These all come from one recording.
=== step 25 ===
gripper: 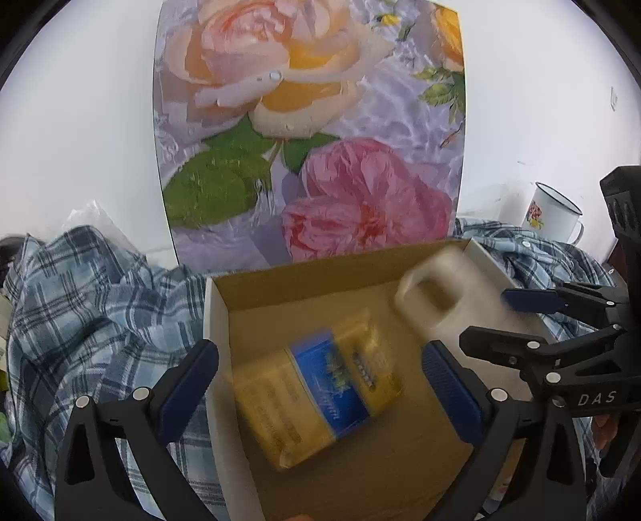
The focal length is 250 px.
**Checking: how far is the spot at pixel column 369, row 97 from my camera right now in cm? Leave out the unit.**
16.8

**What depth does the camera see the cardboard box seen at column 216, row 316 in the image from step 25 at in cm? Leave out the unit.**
15.0

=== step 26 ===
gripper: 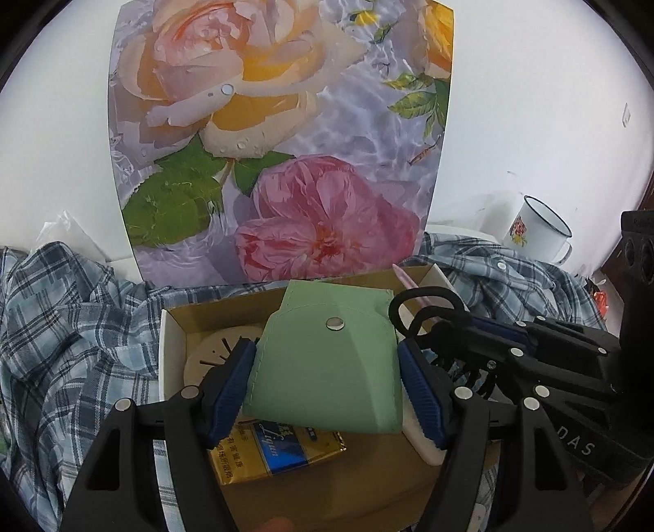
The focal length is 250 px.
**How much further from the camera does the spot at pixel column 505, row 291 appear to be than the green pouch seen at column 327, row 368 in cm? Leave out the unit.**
12.3

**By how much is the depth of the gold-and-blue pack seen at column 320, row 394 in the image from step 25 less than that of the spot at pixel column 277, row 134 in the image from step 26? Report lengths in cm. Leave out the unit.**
3.7

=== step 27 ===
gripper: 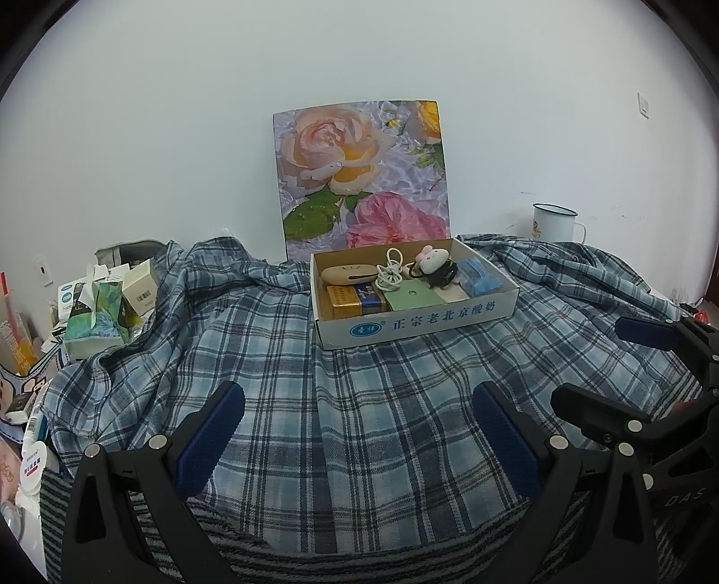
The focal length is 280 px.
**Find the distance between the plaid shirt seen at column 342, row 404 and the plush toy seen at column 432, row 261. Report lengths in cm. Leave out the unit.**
21.9

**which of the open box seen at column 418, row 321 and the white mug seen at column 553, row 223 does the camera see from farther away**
white mug

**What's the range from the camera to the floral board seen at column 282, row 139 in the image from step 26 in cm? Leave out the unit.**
16.8

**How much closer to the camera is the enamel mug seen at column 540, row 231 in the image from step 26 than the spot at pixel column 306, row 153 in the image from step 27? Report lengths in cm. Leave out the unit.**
15.4

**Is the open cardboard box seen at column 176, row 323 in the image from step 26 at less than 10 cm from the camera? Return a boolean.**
False

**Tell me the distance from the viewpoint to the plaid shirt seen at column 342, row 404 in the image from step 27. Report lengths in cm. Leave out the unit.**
21.9

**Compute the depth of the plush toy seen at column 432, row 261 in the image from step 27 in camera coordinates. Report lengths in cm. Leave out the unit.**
34.7

